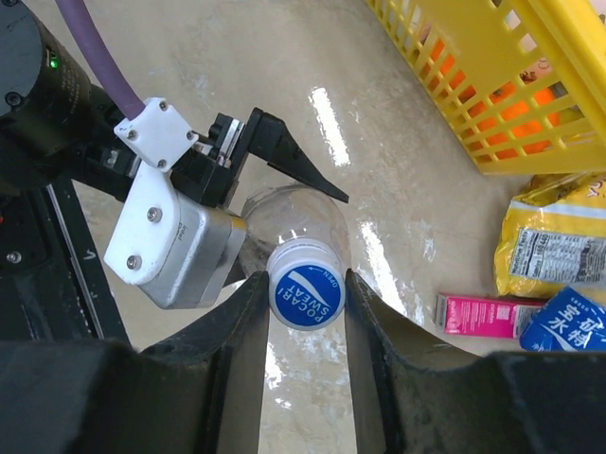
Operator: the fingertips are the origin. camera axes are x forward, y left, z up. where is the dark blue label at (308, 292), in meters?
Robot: -0.011, -0.001, -0.004
